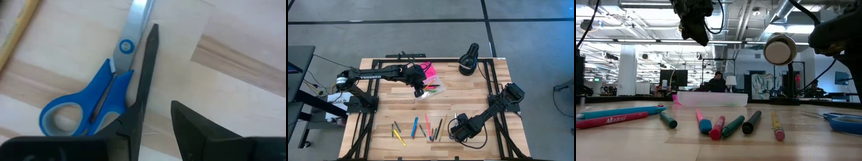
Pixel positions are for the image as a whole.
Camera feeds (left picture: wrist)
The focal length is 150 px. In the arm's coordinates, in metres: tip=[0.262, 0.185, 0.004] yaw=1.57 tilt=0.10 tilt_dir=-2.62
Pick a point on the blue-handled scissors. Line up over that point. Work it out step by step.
Blue-handled scissors: pixel (96, 100)
Going straight down, the gripper lands at: (156, 96)
Offset right in the picture ≈ -0.051 m
Offset up in the picture ≈ -0.001 m
Picture right, in the arm's axes = (cos(yaw), sin(yaw)) = (cos(1.57), sin(1.57)) = (0.001, 1.000)
Picture up, in the arm's axes = (-sin(yaw), cos(yaw)) = (-1.000, 0.001)
Move = offset right · picture right + offset up · picture up = -0.051 · (0.001, 1.000) + (-0.001) · (-1.000, 0.001) = (0.001, -0.051) m
New position = tip + move = (0.262, 0.185) + (0.001, -0.051) = (0.263, 0.134) m
Length of the move = √(0.001² + (-0.051)²) = 0.051 m
Lined up before moving (within 0.02 m)? 0.051 ≥ 0.02, so no
